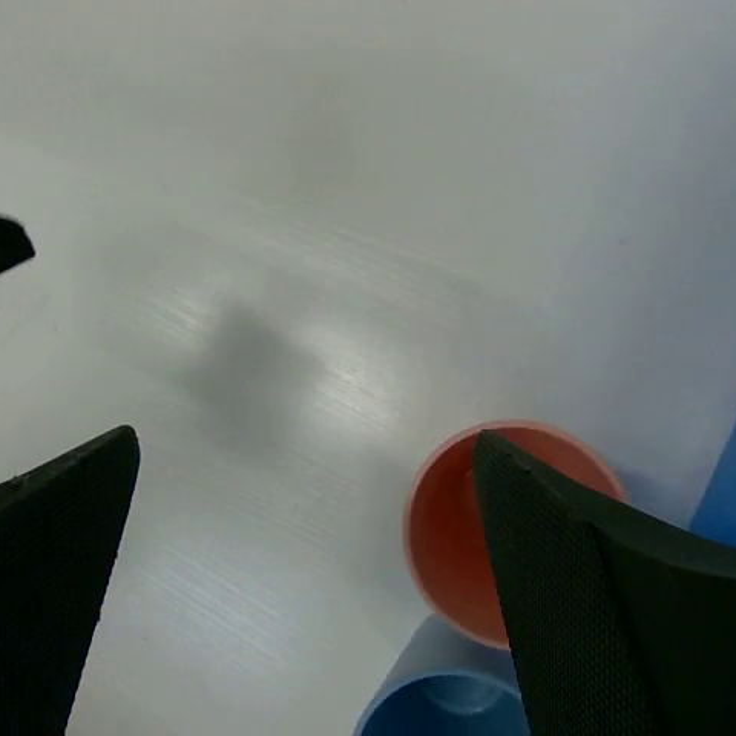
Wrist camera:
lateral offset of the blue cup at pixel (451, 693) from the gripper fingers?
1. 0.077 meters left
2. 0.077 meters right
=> 2
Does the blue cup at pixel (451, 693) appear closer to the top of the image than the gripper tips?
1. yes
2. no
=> 2
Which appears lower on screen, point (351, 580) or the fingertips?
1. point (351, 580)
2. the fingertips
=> 1
